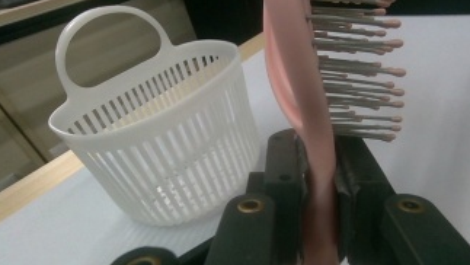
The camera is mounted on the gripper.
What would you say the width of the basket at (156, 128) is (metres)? The basket at (156, 128) measures 0.144 m across.
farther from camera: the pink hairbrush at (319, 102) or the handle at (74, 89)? Seen from the camera, of the pink hairbrush at (319, 102) and the handle at (74, 89) the further one is the handle.
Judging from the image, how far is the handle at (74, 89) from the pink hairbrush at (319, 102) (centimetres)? Measured point to point, the handle at (74, 89) and the pink hairbrush at (319, 102) are 20.3 cm apart.
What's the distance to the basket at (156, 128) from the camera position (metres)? The basket at (156, 128) is at a depth of 0.179 m.
